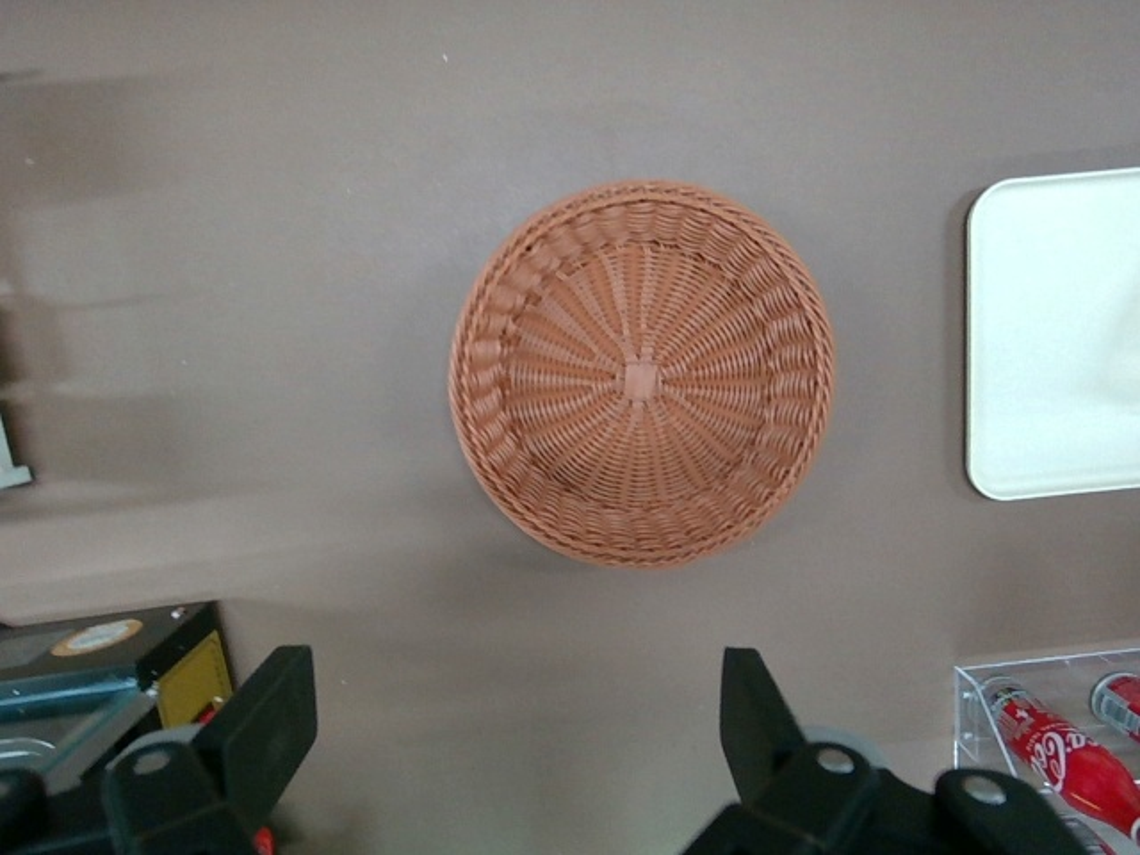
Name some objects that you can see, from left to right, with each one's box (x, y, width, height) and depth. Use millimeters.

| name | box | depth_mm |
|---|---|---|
| black yellow box | [0, 602, 233, 189] | 490 |
| clear plastic bin | [0, 680, 155, 113] | 456 |
| round wicker basket | [449, 182, 385, 386] | 565 |
| clear plastic bin | [955, 648, 185, 207] | 627 |
| white tray | [967, 169, 173, 332] | 572 |
| red soda can | [981, 677, 159, 166] | 519 |

